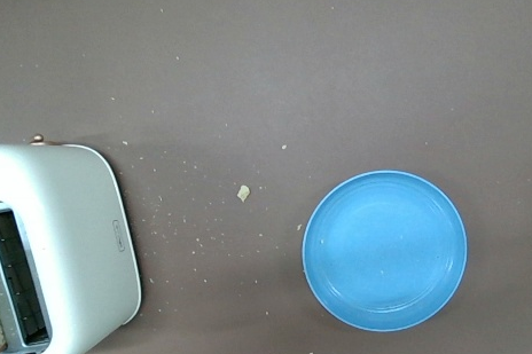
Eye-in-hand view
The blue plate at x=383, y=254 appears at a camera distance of 553 mm.
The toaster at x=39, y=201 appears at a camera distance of 397 mm.
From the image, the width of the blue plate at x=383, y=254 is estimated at 197 mm.
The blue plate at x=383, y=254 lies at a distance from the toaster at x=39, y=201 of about 374 mm.
